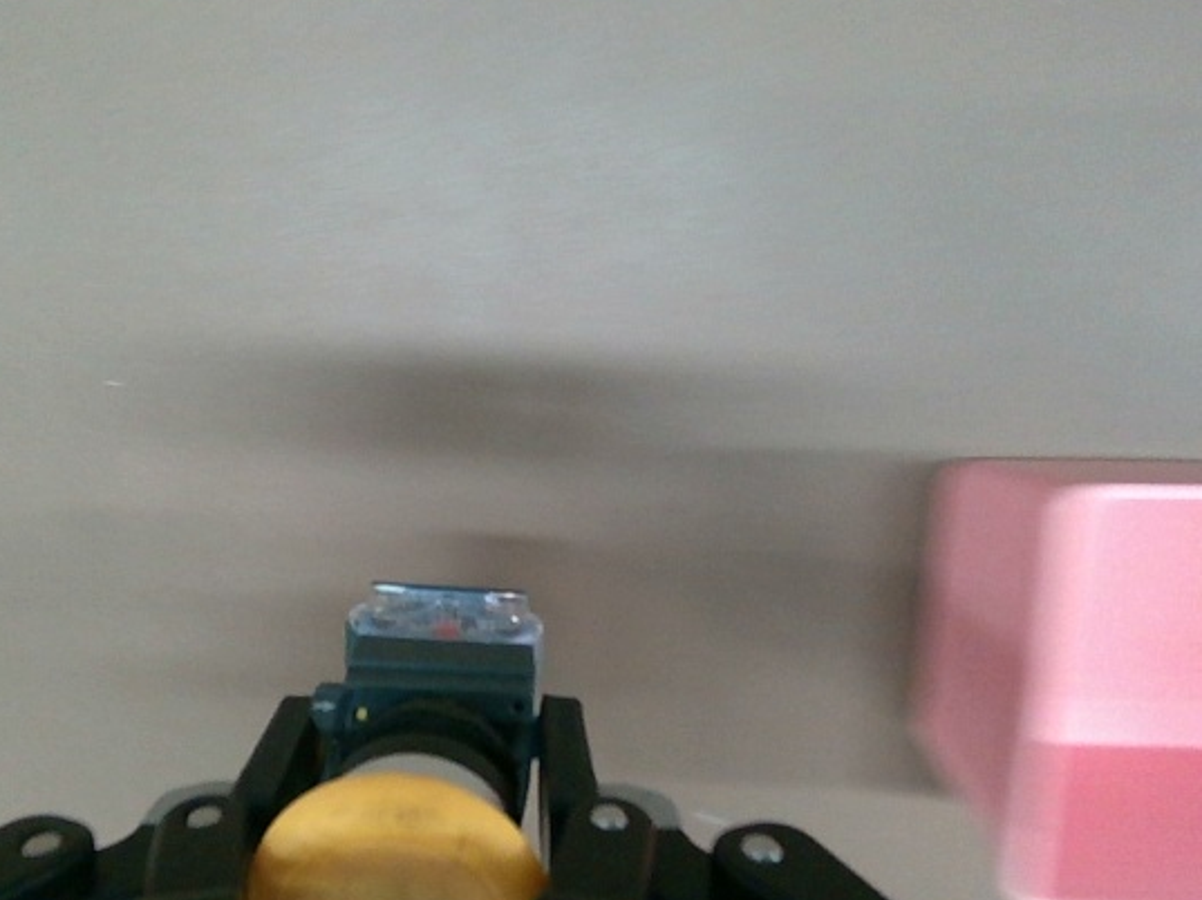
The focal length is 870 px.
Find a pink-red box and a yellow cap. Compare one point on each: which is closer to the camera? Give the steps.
Pink-red box: pixel (1084, 751), depth ~ 27.4 cm
Yellow cap: pixel (388, 869), depth ~ 10.5 cm
Depths: 10.5 < 27.4
Closer to the camera: yellow cap
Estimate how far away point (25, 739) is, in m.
0.286
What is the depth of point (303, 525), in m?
0.272
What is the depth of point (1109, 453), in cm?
26.4
